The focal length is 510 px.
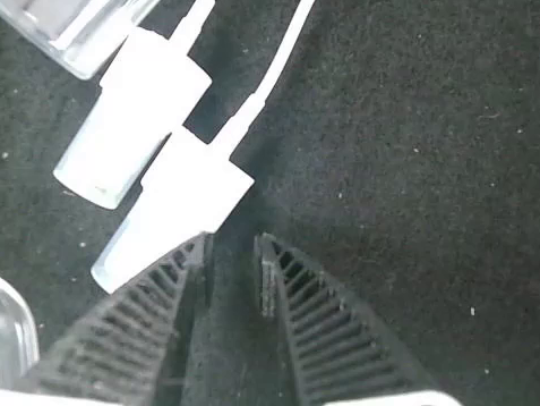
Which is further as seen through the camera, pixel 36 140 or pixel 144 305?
pixel 36 140

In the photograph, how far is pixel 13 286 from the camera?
0.444 feet

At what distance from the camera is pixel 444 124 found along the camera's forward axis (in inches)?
5.43

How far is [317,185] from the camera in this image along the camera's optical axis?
0.137m

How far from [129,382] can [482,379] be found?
93 mm

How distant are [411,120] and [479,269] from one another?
0.140 ft

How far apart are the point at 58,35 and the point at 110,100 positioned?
27 mm

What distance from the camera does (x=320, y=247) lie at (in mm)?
136

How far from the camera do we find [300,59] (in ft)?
0.453

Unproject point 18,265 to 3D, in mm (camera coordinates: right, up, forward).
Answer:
(-66, -16, 135)

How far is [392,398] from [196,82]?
0.290 ft

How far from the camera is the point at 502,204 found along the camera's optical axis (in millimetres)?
137

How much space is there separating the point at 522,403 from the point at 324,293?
6.8 cm

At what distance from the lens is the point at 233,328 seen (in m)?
0.135

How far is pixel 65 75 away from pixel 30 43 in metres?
0.013

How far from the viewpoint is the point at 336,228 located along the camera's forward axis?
136 millimetres

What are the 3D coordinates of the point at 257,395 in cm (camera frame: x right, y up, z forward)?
(-0.3, -4.9, 13.4)

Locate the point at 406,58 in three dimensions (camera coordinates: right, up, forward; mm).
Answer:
(37, 39, 139)

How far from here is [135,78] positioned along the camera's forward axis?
128 millimetres

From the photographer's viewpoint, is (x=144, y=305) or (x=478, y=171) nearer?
(x=144, y=305)
